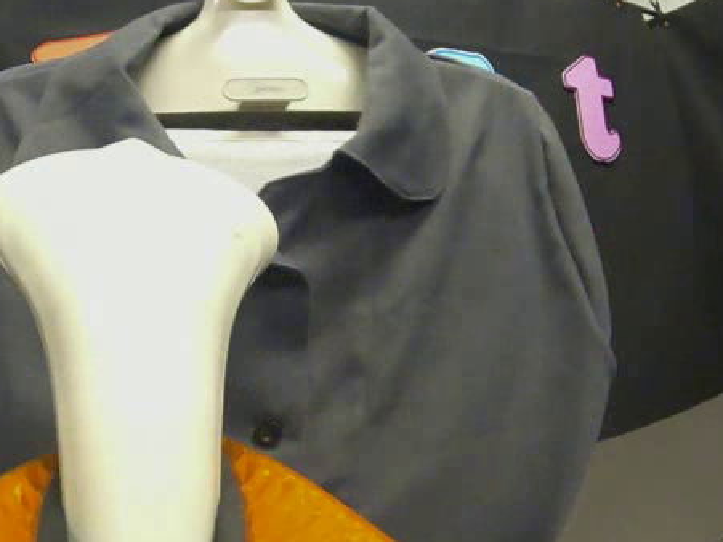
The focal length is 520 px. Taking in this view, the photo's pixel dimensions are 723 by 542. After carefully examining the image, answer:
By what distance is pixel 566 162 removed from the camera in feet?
1.17

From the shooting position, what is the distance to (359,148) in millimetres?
269

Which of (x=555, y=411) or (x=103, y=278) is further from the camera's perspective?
(x=555, y=411)

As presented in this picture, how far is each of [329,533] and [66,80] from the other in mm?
301

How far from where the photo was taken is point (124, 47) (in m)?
0.26

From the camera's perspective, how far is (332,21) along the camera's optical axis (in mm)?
338

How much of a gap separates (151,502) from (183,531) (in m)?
0.01

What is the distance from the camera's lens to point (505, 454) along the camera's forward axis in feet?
1.06

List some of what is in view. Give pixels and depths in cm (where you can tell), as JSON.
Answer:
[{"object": "hanger", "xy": [247, 58]}, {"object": "steamer", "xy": [129, 337], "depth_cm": 10.9}, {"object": "dark shirt", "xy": [416, 324], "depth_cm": 30.6}]

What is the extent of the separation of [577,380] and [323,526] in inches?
11.31

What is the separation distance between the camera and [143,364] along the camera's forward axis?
0.355 ft

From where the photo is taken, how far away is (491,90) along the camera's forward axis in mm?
358

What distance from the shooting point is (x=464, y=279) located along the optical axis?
31.9cm

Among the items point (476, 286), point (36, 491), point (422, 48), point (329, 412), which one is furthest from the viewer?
point (422, 48)

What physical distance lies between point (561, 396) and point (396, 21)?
106.3cm

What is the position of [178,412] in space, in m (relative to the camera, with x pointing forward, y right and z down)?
(0.109, -0.038, 0.037)

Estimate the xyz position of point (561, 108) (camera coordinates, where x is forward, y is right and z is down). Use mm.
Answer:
(1216, 548, -430)

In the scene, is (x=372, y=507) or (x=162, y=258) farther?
(x=372, y=507)
